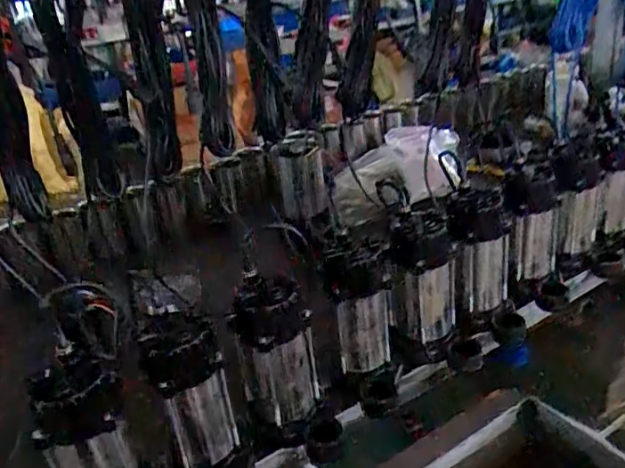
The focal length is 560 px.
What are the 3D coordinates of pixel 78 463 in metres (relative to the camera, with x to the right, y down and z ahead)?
(-0.264, 0.259, 0.633)

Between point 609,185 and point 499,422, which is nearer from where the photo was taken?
point 499,422

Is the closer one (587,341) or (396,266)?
(396,266)

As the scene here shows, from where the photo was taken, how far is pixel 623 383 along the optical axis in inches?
73.93

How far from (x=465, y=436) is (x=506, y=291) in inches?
11.76

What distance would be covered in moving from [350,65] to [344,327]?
64.5 centimetres

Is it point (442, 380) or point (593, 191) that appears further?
point (593, 191)

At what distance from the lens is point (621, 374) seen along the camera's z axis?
191.9 cm

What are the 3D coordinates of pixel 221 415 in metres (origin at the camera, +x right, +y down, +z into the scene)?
(-0.119, 0.235, 0.728)

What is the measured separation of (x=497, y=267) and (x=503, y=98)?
5.523 ft

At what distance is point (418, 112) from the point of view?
2057 mm

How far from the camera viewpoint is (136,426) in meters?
0.67

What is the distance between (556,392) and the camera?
6.957ft

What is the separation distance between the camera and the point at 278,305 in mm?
736

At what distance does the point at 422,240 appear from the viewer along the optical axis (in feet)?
2.83

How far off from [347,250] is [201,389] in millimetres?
280

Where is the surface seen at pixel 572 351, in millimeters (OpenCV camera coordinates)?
(986, 447, 2122)

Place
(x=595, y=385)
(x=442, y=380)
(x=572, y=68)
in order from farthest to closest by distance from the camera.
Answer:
(x=595, y=385) > (x=572, y=68) > (x=442, y=380)

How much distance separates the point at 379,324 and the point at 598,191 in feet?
1.80

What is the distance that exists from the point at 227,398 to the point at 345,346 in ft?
0.65

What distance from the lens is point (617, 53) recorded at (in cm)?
208.8

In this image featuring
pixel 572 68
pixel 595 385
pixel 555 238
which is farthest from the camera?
pixel 595 385

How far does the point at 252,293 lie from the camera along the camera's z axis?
2.360 ft
